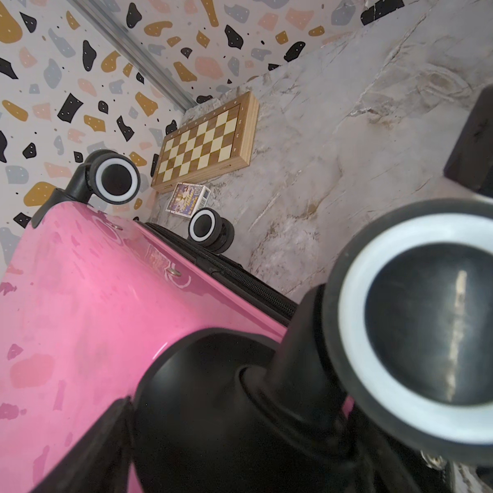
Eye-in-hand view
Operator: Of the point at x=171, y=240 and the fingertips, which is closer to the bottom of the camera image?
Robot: The fingertips are closer to the bottom edge than the point at x=171, y=240.
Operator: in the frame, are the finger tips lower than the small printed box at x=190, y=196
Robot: Yes.
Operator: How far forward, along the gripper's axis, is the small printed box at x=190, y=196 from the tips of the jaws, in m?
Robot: 0.423m forward.
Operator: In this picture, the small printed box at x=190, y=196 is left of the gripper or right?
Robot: From what I can see, left.
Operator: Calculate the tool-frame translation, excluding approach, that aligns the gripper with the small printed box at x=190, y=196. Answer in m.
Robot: Go 0.093m left and 0.050m down.
